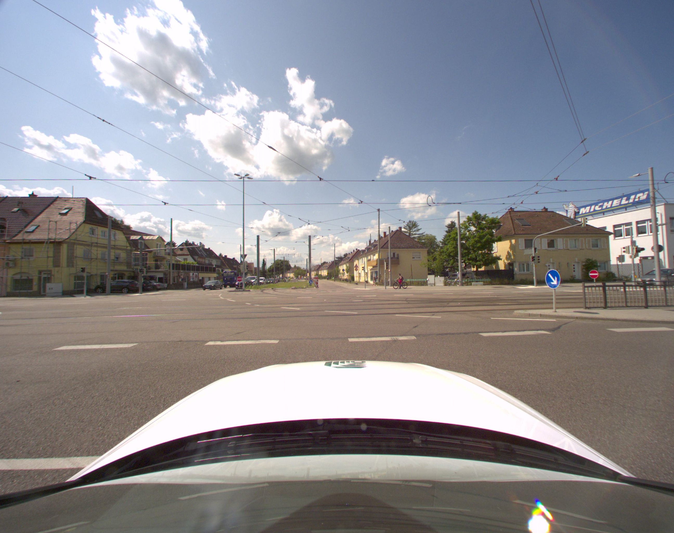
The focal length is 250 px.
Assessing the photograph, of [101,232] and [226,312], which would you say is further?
[101,232]

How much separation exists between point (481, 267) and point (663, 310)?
24272 millimetres

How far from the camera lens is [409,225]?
2913 inches

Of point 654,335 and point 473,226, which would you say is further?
point 473,226

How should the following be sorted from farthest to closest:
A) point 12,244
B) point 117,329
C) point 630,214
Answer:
point 630,214
point 12,244
point 117,329

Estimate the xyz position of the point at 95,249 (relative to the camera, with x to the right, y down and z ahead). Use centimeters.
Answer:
(-3246, -205, 3318)

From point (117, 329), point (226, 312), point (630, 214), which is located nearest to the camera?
point (117, 329)

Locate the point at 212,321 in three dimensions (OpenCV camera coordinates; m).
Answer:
(-4.33, 1.85, 8.44)

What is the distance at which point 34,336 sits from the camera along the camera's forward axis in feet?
21.2

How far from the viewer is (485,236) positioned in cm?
2943

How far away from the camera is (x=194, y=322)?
27.2ft

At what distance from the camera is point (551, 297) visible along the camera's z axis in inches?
542

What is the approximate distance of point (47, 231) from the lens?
30.3 meters

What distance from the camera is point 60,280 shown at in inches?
1143

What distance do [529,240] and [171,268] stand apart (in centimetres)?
5111

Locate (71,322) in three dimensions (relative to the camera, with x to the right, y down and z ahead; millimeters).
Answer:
(-9635, 2010, 8999)

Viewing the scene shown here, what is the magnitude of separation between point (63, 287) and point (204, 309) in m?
30.6

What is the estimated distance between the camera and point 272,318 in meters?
8.76

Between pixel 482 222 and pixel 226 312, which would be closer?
pixel 226 312

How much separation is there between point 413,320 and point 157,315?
1003 centimetres

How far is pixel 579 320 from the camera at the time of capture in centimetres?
684

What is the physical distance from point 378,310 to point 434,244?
7541 cm

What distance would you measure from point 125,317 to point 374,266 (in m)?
42.6
